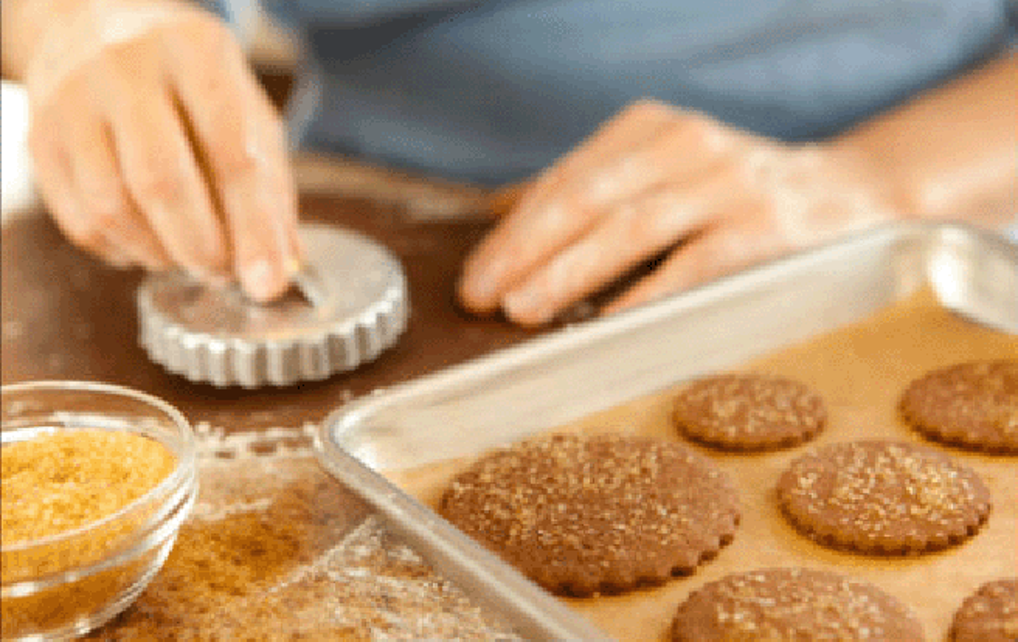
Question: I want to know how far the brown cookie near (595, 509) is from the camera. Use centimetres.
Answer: 60.3 centimetres.

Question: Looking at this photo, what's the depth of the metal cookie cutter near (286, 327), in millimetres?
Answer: 683 millimetres.

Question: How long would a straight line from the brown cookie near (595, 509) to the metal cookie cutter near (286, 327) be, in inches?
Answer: 5.4 inches.

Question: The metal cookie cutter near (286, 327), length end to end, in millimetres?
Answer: 89 millimetres.

